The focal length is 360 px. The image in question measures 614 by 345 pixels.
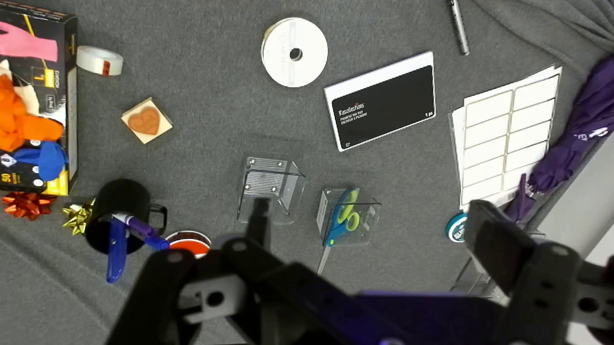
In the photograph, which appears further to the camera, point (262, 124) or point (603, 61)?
point (603, 61)

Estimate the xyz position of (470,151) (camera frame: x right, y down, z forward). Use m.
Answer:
(0.345, -0.045, 0.763)

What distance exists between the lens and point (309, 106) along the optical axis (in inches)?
24.08

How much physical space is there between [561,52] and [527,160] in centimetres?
23.9

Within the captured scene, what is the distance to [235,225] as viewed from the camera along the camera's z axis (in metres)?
0.686

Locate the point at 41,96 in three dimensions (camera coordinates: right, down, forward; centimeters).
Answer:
(-32.8, -9.4, 44.6)

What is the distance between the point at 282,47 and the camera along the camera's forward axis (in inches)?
21.37

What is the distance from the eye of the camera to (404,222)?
0.811 m

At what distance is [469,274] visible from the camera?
97.1cm

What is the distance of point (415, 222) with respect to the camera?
2.687 feet

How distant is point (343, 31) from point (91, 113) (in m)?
0.397

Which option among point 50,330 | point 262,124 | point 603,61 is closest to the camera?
point 262,124

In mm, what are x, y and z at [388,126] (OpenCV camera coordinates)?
(151, -86, 672)

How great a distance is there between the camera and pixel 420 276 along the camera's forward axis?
92.0 centimetres

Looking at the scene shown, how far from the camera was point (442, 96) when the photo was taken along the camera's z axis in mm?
673

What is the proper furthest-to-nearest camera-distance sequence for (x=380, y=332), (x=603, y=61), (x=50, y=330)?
1. (x=603, y=61)
2. (x=50, y=330)
3. (x=380, y=332)

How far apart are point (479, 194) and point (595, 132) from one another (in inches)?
10.77

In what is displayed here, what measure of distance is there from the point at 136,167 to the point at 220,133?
0.144m

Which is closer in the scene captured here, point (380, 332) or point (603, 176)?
point (380, 332)

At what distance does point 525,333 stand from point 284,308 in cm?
5.2

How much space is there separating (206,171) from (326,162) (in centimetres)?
21.6

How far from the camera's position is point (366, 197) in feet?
2.398

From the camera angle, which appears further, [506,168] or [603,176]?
[603,176]
